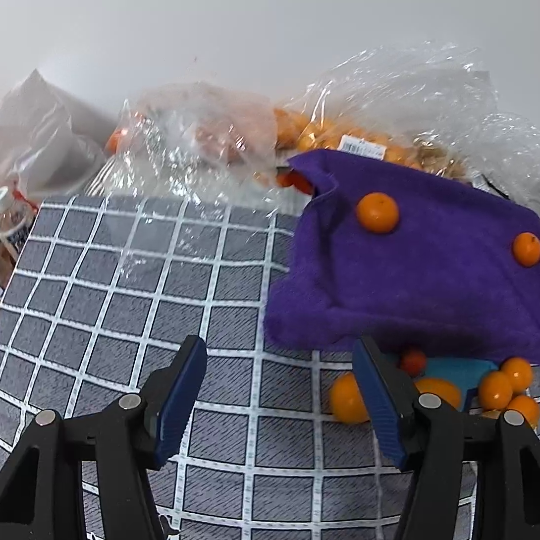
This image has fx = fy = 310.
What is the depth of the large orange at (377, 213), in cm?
29.5
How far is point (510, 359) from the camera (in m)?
0.199
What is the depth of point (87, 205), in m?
0.262
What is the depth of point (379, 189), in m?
0.323
